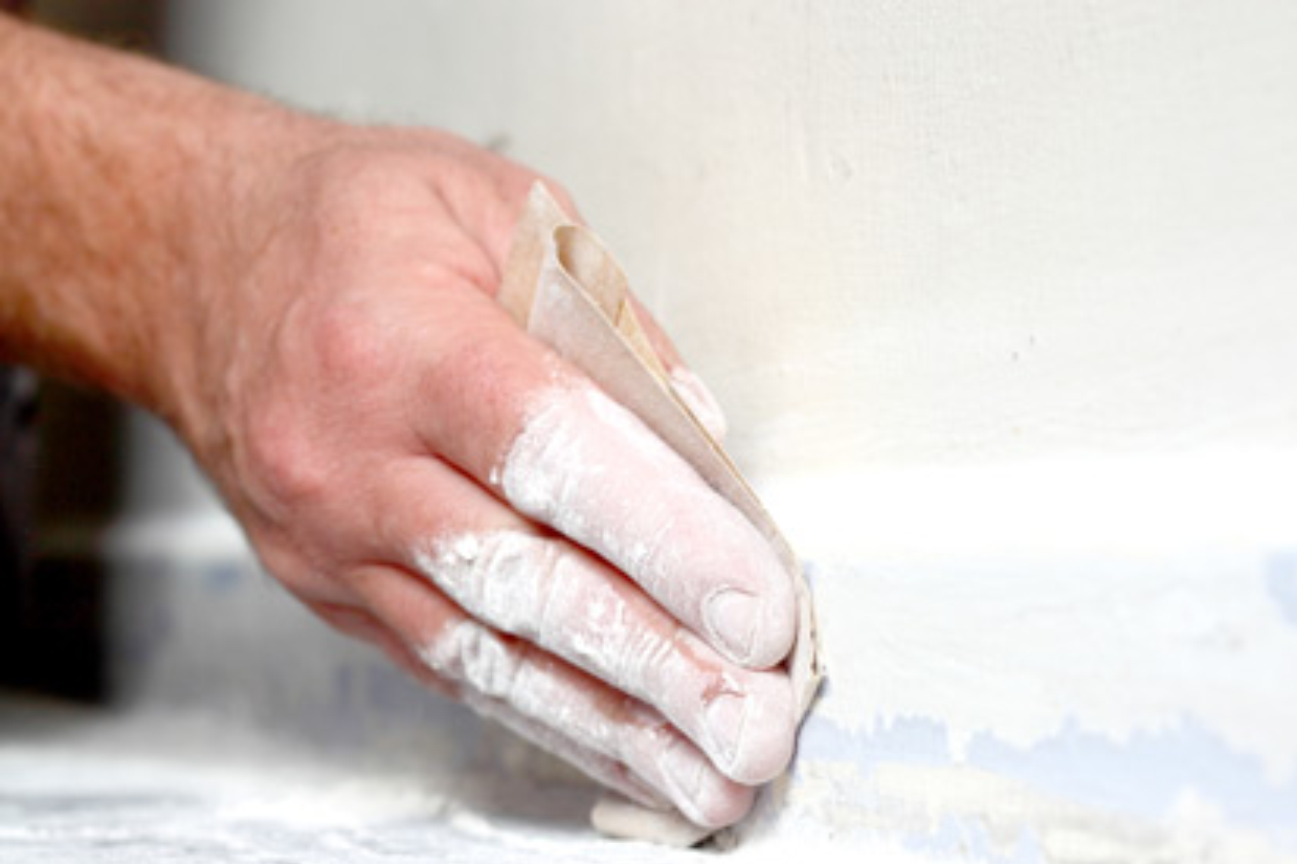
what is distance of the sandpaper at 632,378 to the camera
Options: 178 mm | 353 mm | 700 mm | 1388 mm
353 mm

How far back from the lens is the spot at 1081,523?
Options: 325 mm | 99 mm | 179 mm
325 mm

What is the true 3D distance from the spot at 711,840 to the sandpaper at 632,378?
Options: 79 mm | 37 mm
79 mm

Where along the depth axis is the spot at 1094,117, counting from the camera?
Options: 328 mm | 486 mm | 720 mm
328 mm

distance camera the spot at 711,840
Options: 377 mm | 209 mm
377 mm

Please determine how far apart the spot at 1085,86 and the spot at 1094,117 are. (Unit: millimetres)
5 mm

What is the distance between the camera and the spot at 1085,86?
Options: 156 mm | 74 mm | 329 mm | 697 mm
329 mm

